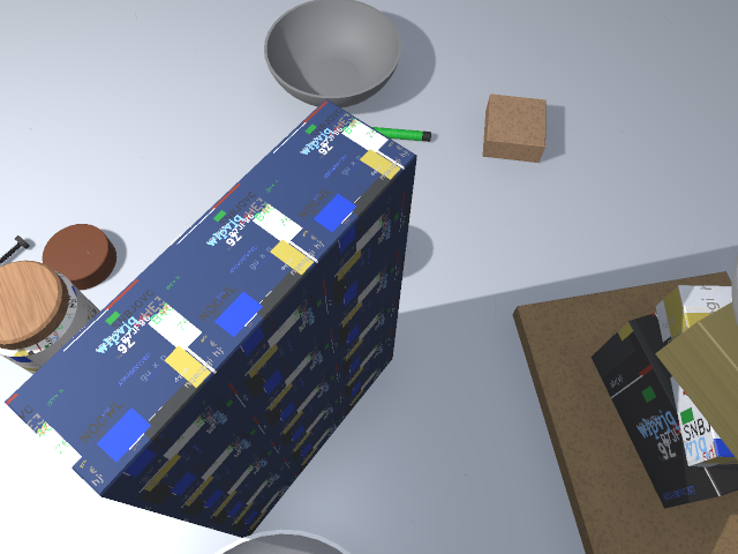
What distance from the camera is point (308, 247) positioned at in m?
0.256

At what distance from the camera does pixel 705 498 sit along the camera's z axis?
16.16 inches

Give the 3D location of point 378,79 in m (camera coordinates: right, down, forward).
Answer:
(0.011, -0.218, 0.669)

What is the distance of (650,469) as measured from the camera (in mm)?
471

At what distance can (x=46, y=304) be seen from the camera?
420 millimetres

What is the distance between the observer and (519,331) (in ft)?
1.797

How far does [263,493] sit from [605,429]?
27.7 cm

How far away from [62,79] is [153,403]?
0.596 m

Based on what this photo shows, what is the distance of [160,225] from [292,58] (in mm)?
243

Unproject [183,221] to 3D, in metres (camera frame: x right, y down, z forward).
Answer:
(-0.184, -0.056, 0.604)

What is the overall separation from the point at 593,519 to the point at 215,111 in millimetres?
540

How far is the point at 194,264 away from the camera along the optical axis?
25.2 centimetres

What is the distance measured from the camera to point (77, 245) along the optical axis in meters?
0.567

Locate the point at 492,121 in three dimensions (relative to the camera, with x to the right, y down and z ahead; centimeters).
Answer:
(12.8, -16.0, 62.5)

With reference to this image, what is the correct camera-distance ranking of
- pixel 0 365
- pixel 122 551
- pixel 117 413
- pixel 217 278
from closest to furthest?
pixel 117 413 < pixel 217 278 < pixel 122 551 < pixel 0 365

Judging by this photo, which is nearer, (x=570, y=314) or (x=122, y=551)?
(x=122, y=551)

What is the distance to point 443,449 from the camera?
1.665 feet

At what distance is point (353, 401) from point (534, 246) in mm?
237

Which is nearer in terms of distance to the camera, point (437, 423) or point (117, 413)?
point (117, 413)

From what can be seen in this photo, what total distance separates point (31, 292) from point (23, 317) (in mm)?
19

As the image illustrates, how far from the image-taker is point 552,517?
0.484 m

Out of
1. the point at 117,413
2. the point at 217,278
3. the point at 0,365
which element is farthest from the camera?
the point at 0,365
